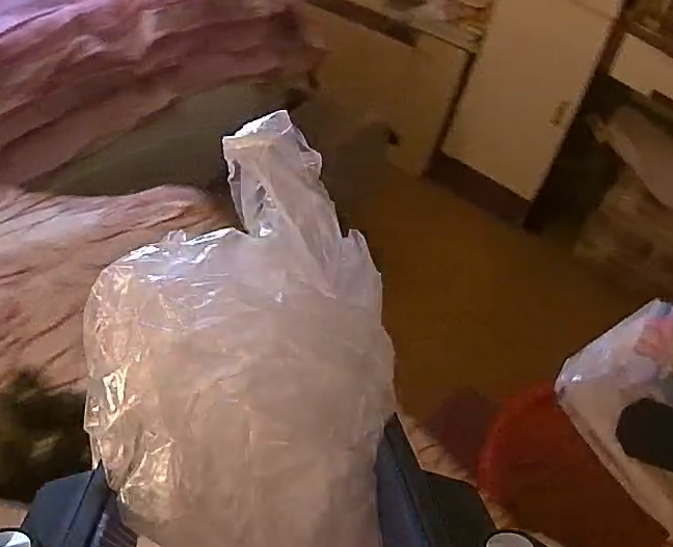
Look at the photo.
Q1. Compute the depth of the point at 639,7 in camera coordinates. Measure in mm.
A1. 1334 mm

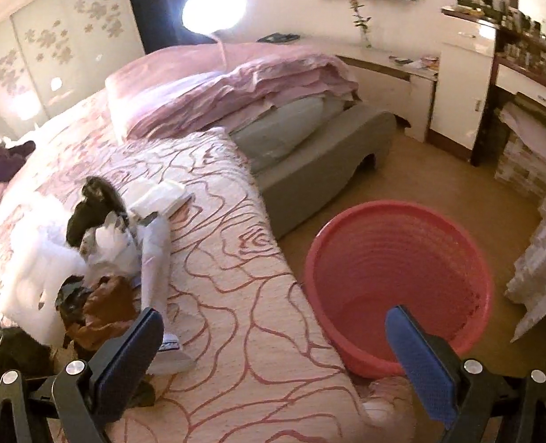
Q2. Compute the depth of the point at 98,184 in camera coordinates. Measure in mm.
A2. 240 mm

